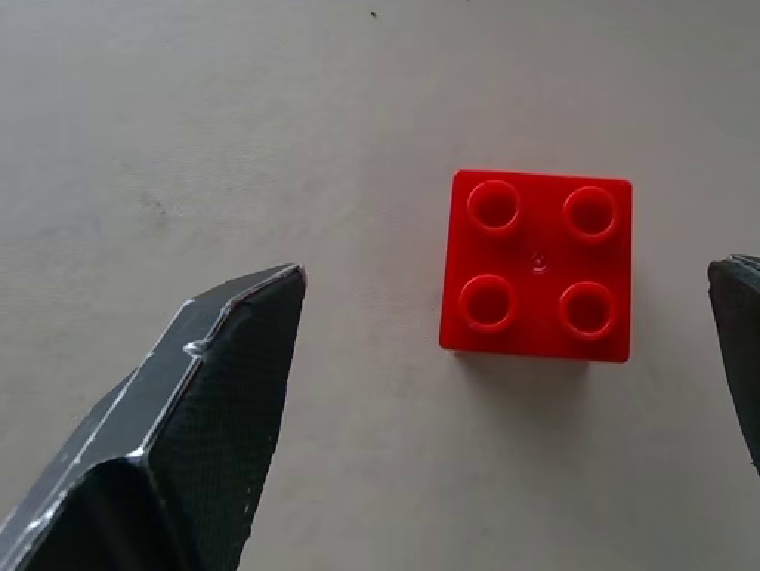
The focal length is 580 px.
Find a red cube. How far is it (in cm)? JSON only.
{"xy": [537, 271], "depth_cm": 10.1}
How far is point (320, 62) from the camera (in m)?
0.141
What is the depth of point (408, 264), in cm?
12.8
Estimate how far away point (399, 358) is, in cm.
12.3
